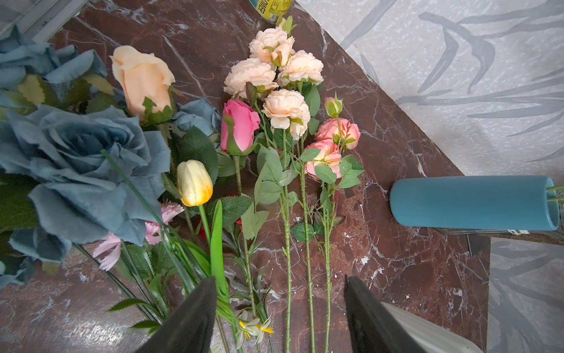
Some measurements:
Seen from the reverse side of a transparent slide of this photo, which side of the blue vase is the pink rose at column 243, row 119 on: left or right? Right
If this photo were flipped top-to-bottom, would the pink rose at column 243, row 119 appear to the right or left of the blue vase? Left
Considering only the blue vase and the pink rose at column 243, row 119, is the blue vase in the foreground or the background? The background
